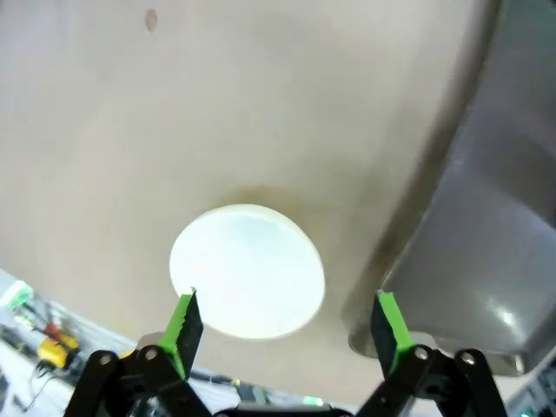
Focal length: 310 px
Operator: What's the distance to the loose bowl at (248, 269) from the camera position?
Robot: 21cm
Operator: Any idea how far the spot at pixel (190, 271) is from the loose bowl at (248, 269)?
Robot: 4cm
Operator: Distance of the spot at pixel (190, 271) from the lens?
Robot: 22cm
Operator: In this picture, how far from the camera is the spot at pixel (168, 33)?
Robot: 19cm
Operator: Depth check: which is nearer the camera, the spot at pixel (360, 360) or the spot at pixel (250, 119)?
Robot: the spot at pixel (250, 119)
